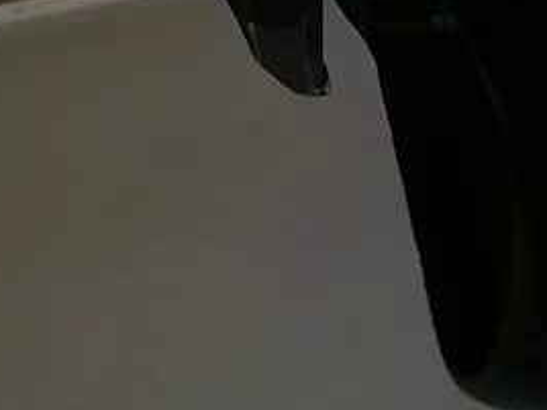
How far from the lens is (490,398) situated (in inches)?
2.79

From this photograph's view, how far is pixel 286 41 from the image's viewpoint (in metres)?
0.083

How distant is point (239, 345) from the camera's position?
0.455 m

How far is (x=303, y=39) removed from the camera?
8.2 cm

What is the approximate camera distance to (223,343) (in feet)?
1.504
